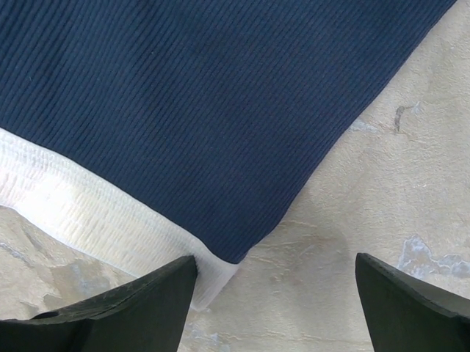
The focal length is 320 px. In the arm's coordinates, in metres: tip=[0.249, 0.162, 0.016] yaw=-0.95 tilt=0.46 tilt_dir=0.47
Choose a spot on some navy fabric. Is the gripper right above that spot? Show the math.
Navy fabric: pixel (197, 95)
Spot straight below the gripper: (270, 245)
Offset right in the image ≈ -0.029 m
Offset up in the image ≈ 0.073 m
Image right, in the arm's axes = (cos(yaw), sin(yaw)) = (cos(-0.95), sin(-0.95)) = (0.582, -0.813)
Image up, in the arm's axes = (-sin(yaw), cos(yaw)) = (0.813, 0.582)
Move = offset right · image right + offset up · image up = -0.029 · (0.582, -0.813) + 0.073 · (0.813, 0.582) = (0.042, 0.066) m
New position = tip + move = (0.249, 0.162) + (0.042, 0.066) = (0.291, 0.228) m
Distance to move = √(0.042² + 0.066²) = 0.078 m
Lined up (within 0.02 m)? 0.078 ≥ 0.02, so no
